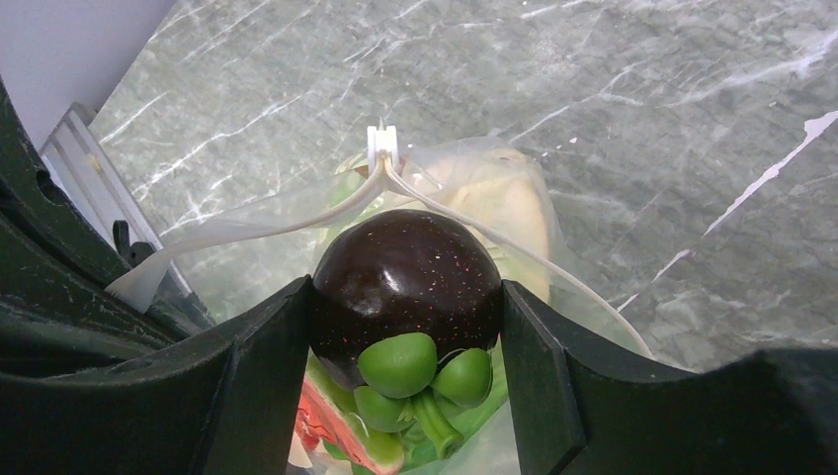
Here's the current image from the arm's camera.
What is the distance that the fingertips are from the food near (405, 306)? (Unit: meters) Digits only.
0.030
